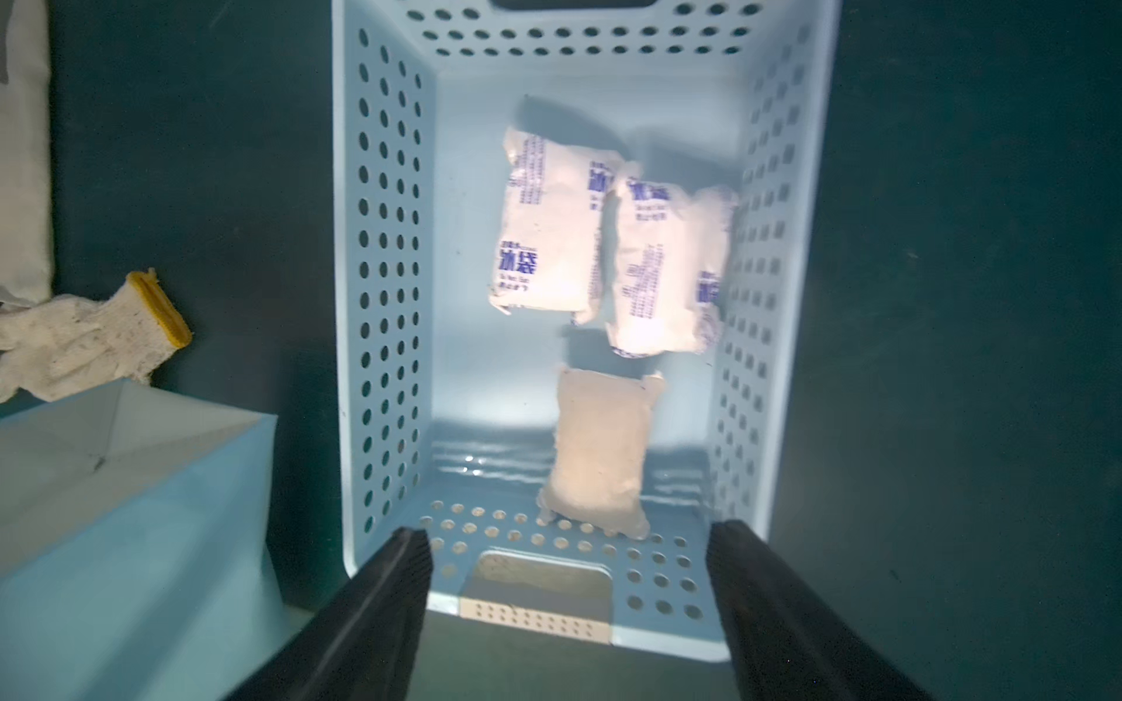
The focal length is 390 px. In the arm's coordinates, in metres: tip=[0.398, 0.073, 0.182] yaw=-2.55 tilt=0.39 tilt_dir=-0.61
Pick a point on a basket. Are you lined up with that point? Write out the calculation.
Basket: pixel (389, 254)
Where the gripper would land: (596, 398)
Gap right in the image ≈ -0.122 m
Gap up in the image ≈ 0.077 m
Image right, in the arm's axes = (cos(yaw), sin(yaw)) = (cos(-2.55), sin(-2.55)) = (-0.830, -0.558)
Image up, in the arm's axes = (-sin(yaw), cos(yaw)) = (0.558, -0.830)
Move = gap right * image right + gap up * image up = -0.122 * (-0.830, -0.558) + 0.077 * (0.558, -0.830) = (0.144, 0.004) m
Target = tip + move = (0.398, 0.073) + (0.144, 0.004) = (0.542, 0.077) m
Distance to move = sqrt(0.144^2 + 0.004^2) = 0.144 m
Lined up (within 0.02 m)? 0.144 >= 0.02, so no
